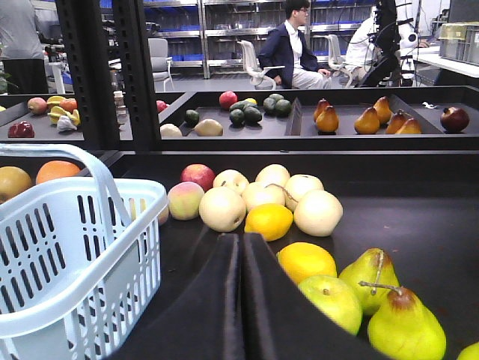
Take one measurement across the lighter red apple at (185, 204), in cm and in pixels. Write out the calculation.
Actual span ≈ 7.7 cm
Endpoints: (185, 181), (185, 220)
Apparent span = 220 − 181 = 39 px
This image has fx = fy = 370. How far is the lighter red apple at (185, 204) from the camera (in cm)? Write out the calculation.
Distance from the camera = focal length × actual span / apparent span = 370 × 7.7 / 39 = 73.1 cm
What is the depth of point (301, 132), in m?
1.28
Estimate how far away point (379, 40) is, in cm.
233.7
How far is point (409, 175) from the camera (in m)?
0.86
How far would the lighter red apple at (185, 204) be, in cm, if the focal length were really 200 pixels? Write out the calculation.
Distance from the camera = focal length × actual span / apparent span = 200 × 7.7 / 39 = 39.5 cm
